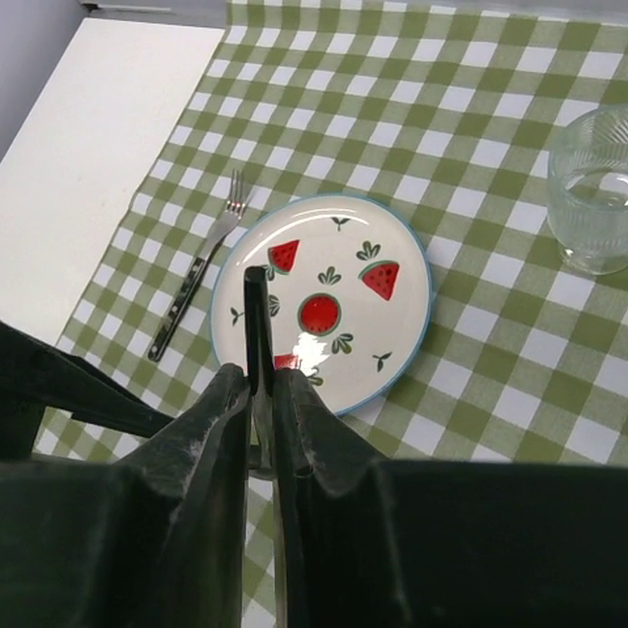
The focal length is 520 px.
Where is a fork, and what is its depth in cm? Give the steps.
Pixel: (238, 195)
Edge pixels: (158, 361), (243, 180)
Size in pixels = √((243 − 158)² + (361 − 180)²) = 200 px
Actual size ≈ 21.0 cm
Distance = focal length × actual size / size in pixels = 520 × 21.0 / 200 = 54.6 cm
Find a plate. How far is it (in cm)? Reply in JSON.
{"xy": [346, 264], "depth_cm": 45.5}
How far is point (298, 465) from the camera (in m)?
0.07
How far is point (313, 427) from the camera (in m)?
0.09
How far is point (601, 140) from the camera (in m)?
0.30
